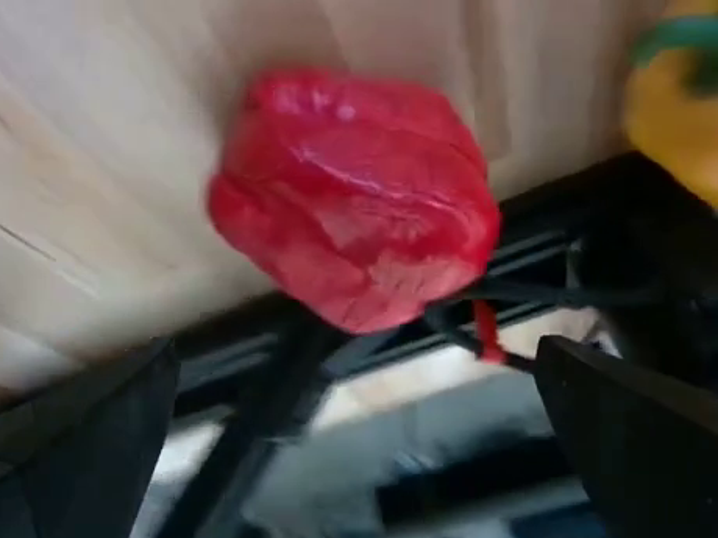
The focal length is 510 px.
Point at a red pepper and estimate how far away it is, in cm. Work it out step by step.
Pixel: (353, 205)
Edges: (228, 145), (490, 251)
Apparent size = √((490 − 228)² + (251 − 145)²) = 283 px
Actual size ≈ 8.2 cm
Distance = focal length × actual size ÷ apparent size = 510 × 8.2 ÷ 283 = 14.8 cm
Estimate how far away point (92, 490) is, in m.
0.075
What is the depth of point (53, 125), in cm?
16.8
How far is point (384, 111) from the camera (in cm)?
13.9
